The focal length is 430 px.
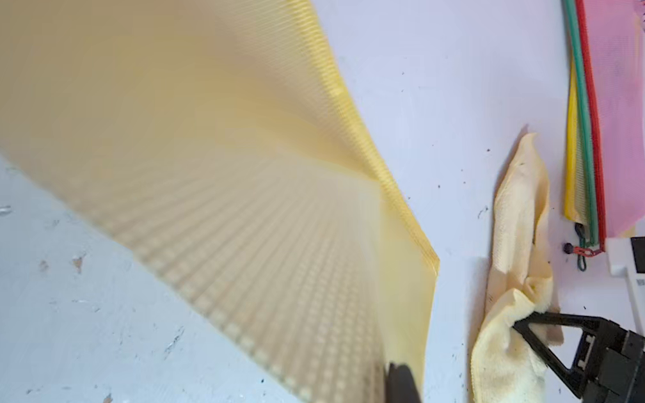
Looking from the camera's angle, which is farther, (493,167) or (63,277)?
(493,167)

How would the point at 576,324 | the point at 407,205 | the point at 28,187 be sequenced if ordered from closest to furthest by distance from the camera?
the point at 28,187
the point at 407,205
the point at 576,324

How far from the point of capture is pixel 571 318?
374 mm

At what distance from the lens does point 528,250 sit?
0.407 m

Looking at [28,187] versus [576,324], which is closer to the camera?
[28,187]

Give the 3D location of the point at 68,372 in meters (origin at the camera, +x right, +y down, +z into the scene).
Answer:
(-0.106, 0.067, 0.209)

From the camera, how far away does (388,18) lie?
0.302 metres

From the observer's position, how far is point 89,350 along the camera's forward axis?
0.698 ft

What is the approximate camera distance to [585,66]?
0.466m

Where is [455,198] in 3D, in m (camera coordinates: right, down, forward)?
(0.114, -0.003, 0.355)

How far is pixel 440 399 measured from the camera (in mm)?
354

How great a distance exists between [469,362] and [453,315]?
0.155ft

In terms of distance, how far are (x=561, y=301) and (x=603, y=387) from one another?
0.522 ft

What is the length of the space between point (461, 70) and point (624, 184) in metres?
0.388

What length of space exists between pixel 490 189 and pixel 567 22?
10.04 inches

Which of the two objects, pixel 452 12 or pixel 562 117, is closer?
pixel 452 12

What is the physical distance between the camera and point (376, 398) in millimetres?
85

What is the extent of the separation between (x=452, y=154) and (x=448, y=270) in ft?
0.299

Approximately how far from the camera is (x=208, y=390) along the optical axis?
24.5cm

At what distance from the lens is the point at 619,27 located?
552mm

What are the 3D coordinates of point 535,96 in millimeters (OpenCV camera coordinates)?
(231, -106, 429)

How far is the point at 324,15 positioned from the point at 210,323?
0.183 metres

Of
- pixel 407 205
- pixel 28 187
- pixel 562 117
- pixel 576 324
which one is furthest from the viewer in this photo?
pixel 562 117
